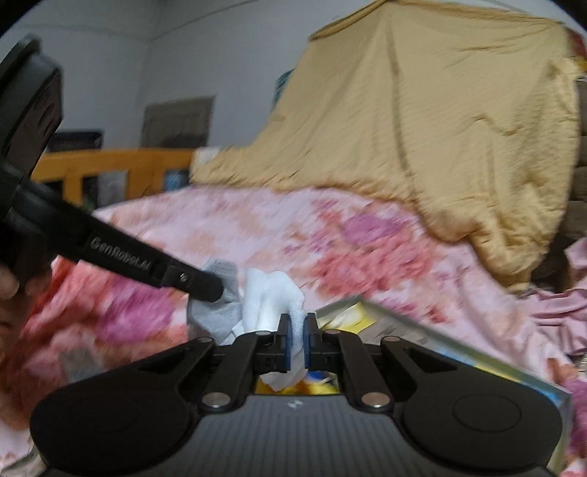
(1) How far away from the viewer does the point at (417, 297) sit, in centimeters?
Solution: About 42.8 cm
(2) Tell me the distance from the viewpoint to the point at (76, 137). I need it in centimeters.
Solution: About 140.7 cm
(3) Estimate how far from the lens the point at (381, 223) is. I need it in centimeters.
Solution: About 60.8 cm
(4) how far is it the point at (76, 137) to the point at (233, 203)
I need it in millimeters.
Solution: About 1879 mm
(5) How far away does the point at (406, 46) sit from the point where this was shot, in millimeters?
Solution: About 778 mm
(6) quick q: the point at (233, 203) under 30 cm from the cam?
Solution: No
